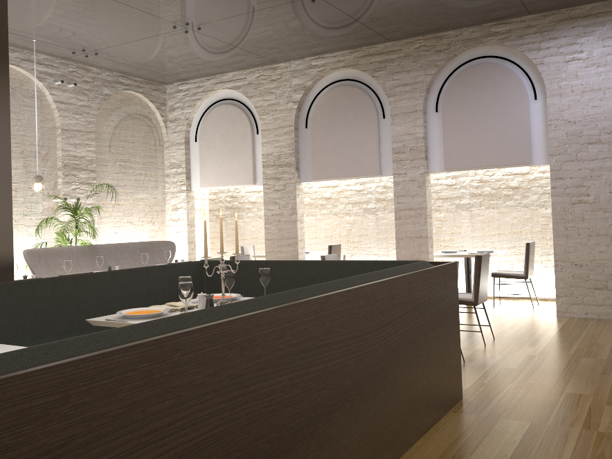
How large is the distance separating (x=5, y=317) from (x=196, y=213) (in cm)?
840

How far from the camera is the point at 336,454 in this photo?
2757 mm

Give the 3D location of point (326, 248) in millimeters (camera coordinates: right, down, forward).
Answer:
(368, 335, 11098)

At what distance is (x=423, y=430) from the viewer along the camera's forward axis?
3728 millimetres

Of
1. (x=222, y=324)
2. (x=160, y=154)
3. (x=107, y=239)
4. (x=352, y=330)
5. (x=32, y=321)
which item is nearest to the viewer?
(x=222, y=324)

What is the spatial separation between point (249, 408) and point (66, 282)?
242cm

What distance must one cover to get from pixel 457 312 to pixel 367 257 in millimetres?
6282

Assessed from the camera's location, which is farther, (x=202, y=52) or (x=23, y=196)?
(x=202, y=52)

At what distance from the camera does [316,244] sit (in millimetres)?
11198

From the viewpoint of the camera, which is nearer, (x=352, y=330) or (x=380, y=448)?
(x=352, y=330)

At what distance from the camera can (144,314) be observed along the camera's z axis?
12.0ft

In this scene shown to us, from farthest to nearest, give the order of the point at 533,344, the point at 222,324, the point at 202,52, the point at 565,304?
the point at 202,52 → the point at 565,304 → the point at 533,344 → the point at 222,324

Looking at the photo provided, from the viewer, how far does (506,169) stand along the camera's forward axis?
9.48 meters

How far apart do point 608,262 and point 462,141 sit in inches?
94.0

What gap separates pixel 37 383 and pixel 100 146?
8.58 metres

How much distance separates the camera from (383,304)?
10.7 feet

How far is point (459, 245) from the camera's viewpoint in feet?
32.4

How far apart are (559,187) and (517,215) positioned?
5.66 ft

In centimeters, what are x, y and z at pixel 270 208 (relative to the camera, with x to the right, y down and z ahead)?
(-58, -34, 991)

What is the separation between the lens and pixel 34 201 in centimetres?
848

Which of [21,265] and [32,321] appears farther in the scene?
[21,265]

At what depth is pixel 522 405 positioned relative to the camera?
425 cm

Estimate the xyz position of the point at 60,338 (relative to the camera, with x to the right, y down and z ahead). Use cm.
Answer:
(-162, 72, 407)
